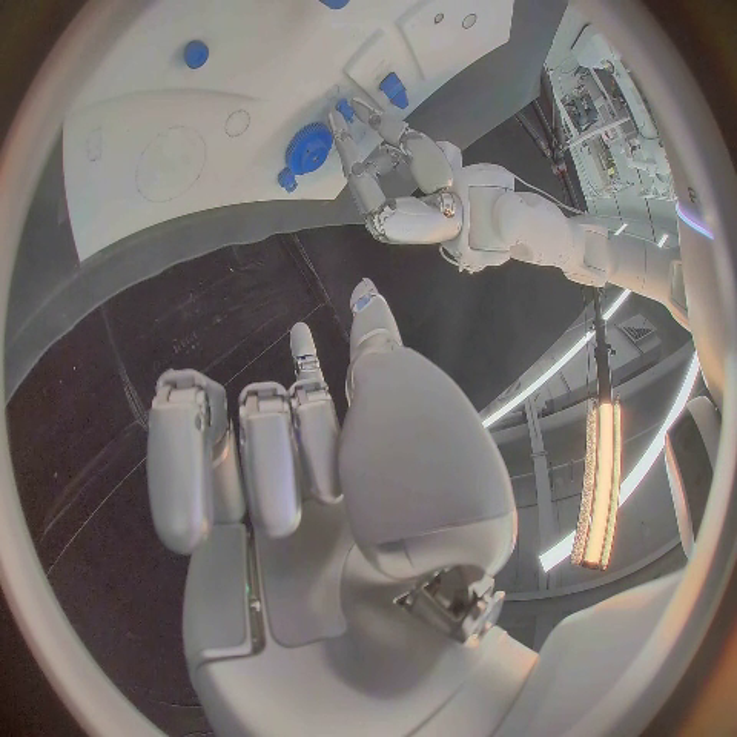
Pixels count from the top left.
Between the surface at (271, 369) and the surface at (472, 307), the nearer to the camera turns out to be the surface at (271, 369).
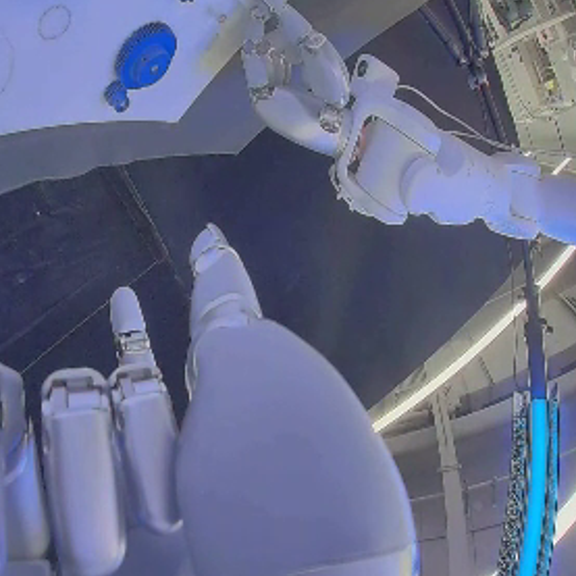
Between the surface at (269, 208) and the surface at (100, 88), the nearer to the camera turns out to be the surface at (100, 88).
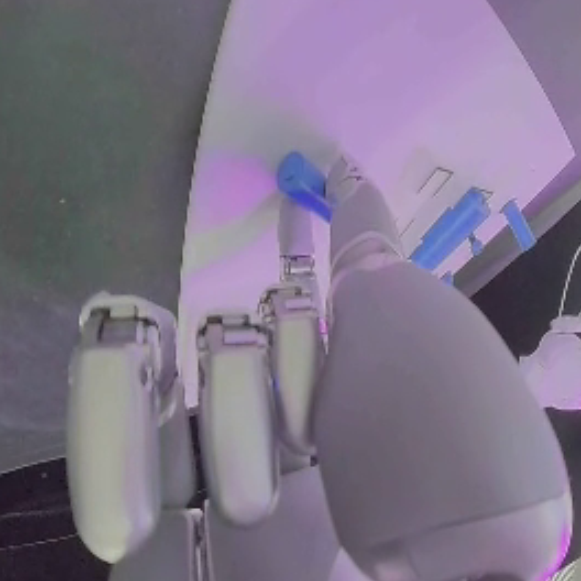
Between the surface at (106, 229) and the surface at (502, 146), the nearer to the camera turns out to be the surface at (106, 229).
